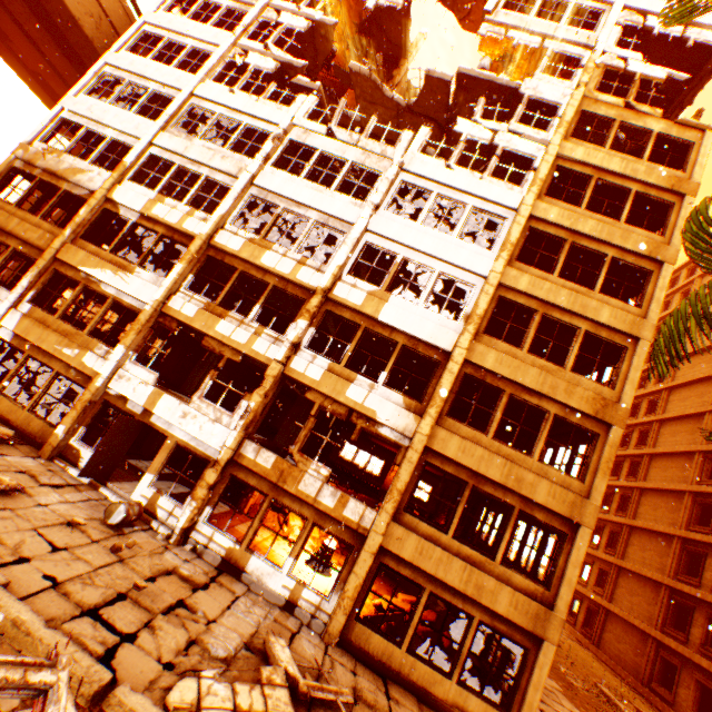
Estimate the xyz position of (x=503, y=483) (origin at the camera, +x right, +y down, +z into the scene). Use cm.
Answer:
(419, 362, 1012)

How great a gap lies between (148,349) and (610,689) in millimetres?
26856

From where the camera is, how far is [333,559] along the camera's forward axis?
1504 centimetres

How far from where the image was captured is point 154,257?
818 inches

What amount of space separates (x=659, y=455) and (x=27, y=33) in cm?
5100

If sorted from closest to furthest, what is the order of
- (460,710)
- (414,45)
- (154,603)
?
(154,603)
(460,710)
(414,45)

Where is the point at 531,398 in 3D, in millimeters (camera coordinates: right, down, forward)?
(5364, 1311, 10898)

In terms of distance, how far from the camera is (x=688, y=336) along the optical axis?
2922 millimetres

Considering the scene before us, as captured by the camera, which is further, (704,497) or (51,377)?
(704,497)

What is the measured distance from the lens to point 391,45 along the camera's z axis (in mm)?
21766

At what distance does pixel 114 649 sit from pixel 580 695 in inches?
750

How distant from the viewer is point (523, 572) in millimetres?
9617

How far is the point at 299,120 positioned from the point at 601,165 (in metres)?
11.8

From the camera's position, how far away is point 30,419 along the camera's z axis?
1162 cm

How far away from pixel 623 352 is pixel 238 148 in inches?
742

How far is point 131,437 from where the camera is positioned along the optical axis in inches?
442

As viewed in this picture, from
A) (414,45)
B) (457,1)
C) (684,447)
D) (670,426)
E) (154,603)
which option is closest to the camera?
(154,603)

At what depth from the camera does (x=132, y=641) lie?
6.11 meters

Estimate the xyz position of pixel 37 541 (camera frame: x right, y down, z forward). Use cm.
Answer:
(-645, 375, 720)

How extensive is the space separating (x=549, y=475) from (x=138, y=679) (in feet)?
33.4

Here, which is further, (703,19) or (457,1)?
(457,1)

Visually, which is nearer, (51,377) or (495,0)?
(51,377)

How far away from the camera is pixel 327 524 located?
1018cm
